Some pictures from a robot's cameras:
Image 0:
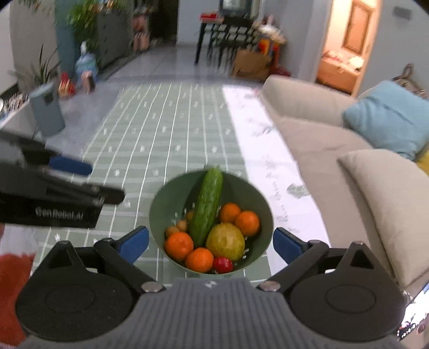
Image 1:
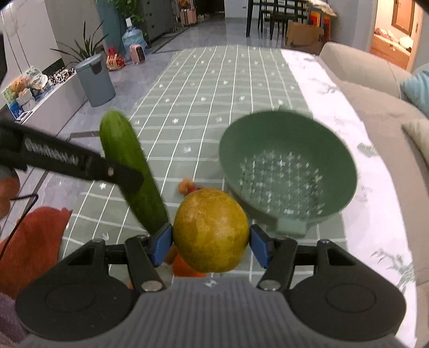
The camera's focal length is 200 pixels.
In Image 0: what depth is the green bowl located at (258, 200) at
approximately 346mm
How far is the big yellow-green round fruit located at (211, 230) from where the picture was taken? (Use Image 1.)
approximately 118mm
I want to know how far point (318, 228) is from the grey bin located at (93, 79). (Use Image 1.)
approximately 1641mm
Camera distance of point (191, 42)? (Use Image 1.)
approximately 2302mm
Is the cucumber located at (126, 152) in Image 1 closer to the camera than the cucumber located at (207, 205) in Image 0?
yes
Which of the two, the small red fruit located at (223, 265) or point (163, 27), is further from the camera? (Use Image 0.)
point (163, 27)
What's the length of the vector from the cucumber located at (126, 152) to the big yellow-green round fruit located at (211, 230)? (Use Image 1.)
approximately 91mm
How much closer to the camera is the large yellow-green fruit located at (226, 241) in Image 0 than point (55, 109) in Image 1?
858mm
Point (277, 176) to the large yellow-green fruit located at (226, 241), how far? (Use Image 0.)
approximately 268mm
